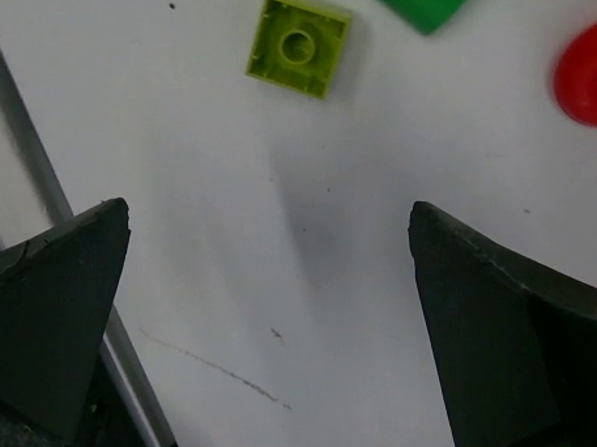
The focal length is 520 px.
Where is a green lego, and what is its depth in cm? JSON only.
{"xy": [302, 32], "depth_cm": 18.4}
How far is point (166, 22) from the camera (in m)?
0.214
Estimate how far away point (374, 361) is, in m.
0.273
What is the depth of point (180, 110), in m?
0.231
